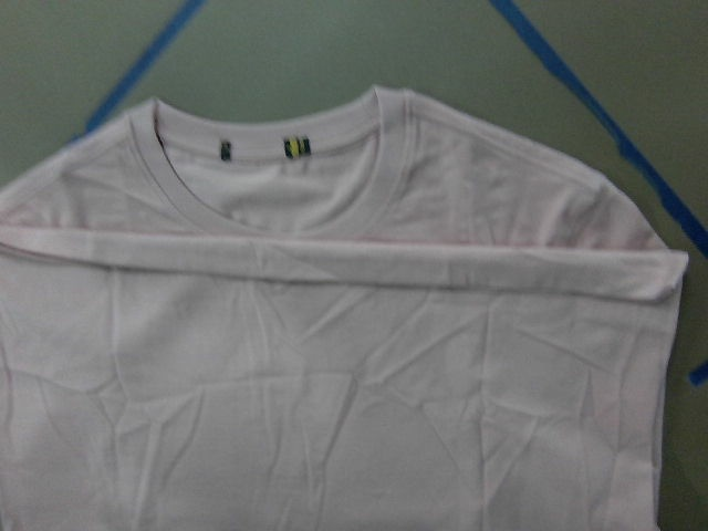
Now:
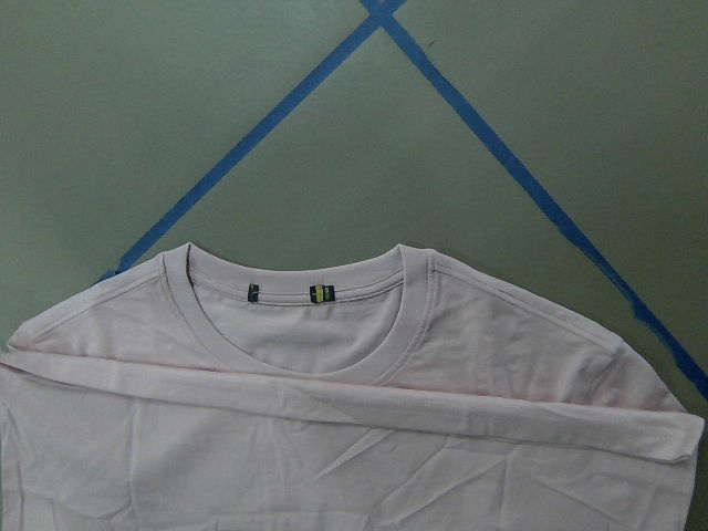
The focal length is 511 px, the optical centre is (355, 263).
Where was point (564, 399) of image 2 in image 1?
[547, 244]
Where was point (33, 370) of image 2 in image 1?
[7, 245]
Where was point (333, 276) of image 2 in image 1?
[307, 127]
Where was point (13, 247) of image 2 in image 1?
out of view
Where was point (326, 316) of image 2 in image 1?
[303, 171]
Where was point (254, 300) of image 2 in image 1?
[227, 158]
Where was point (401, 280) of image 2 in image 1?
[377, 127]
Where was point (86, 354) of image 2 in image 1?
[60, 225]
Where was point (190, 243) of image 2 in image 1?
[156, 100]
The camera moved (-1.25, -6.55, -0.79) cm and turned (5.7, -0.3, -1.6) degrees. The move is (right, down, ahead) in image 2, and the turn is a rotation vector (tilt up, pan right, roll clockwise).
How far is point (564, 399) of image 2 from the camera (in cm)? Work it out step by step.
In image 1: (547, 244)
Lens distortion: small
With the camera's turn undone = (547, 244) rotated by (-5.7, 0.3, 1.6) degrees = (550, 300)
Disparity in y = 300 - 399 = -99 px
Pixels from centre = 300 - 263 = 37 px
Depth = (focal length * move down - pixels from centre * move ahead) / disparity = (511 * (-6.55) - 37 * (-0.79)) / (-99) = (-3347.05 - (-29.23)) / (-99) = -3317.82 / (-99) = 33.5 cm
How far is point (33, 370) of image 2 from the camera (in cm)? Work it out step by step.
In image 1: (7, 245)
Lens distortion: small
With the camera's turn undone = (7, 245) rotated by (-5.7, 0.3, 1.6) degrees = (11, 286)
Disparity in y = 286 - 370 = -84 px
Pixels from centre = 286 - 263 = 23 px
Depth = (focal length * move down - pixels from centre * move ahead) / disparity = (511 * (-6.55) - 23 * (-0.79)) / (-84) = (-3347.05 - (-18.17)) / (-84) = -3328.88 / (-84) = 39.6 cm
